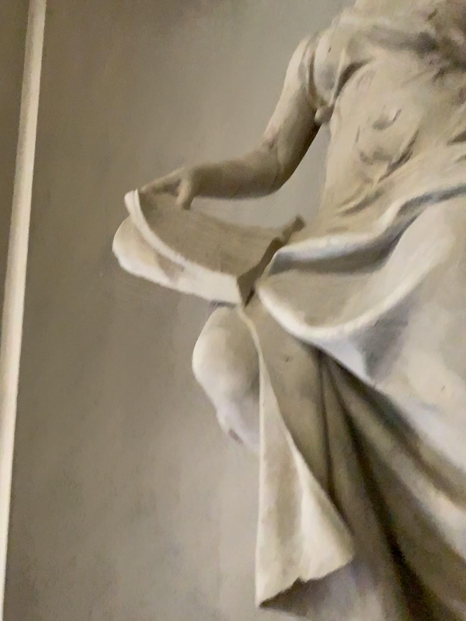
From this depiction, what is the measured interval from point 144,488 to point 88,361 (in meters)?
0.63

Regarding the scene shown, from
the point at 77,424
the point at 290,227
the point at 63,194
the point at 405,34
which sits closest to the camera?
the point at 290,227

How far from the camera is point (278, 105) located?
7.38 ft

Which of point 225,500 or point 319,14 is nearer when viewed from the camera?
point 225,500

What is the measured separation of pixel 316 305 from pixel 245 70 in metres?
2.28

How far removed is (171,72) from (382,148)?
1839 millimetres

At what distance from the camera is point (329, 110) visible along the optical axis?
82.0 inches

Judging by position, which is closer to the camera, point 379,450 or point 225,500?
point 379,450

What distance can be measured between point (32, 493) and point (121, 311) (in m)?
0.90

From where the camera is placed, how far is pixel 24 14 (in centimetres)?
292

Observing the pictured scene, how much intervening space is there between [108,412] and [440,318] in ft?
6.11

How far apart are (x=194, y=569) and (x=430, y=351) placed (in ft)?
6.01

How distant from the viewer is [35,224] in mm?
2526

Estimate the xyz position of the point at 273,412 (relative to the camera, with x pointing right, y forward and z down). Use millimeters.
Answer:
(92, 1242, 232)

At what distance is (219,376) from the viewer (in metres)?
1.36

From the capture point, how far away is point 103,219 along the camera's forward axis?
2.75 metres

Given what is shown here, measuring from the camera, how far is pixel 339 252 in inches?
48.9

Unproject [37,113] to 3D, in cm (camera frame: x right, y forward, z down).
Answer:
(-97, 268, -98)

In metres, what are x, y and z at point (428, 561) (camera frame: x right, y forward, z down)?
(0.44, 1.21, 0.56)

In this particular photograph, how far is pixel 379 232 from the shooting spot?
1.17 m

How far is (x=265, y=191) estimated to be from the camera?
214cm

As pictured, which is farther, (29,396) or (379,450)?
(29,396)

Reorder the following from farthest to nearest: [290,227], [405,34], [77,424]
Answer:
[77,424] → [405,34] → [290,227]
